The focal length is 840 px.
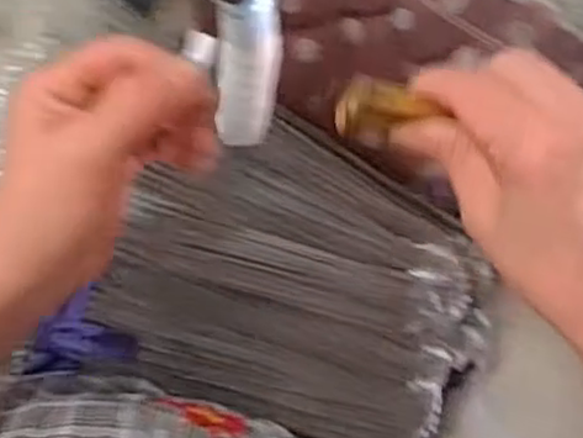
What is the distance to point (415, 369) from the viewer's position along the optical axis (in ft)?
1.583

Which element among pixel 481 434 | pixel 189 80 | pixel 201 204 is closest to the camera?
pixel 189 80

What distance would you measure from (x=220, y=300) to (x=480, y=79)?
0.215 meters

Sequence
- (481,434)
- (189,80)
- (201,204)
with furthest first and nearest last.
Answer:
(481,434) → (201,204) → (189,80)

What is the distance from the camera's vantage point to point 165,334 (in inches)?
18.90

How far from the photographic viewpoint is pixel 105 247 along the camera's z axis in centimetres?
36.2

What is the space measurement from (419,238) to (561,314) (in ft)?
0.472

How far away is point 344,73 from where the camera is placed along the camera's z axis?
1.458ft

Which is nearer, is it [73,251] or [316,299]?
[73,251]

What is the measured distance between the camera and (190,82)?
0.326 metres

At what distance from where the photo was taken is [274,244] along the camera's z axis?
1.554 feet

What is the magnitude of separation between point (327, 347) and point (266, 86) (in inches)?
6.37

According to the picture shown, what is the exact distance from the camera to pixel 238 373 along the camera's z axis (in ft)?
1.609

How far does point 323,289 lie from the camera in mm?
478

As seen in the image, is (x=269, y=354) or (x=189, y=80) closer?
(x=189, y=80)

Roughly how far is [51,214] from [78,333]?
0.507 ft

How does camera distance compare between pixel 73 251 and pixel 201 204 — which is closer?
pixel 73 251

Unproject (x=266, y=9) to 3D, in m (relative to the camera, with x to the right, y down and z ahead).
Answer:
(-0.011, -0.093, 0.374)

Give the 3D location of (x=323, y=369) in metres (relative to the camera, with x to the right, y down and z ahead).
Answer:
(0.019, 0.087, 0.489)

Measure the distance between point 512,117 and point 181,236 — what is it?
0.697ft

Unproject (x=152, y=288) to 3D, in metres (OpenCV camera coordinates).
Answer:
(-0.078, 0.039, 0.472)

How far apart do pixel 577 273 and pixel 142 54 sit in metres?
0.187

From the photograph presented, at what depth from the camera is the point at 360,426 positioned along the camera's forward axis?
49.6 cm
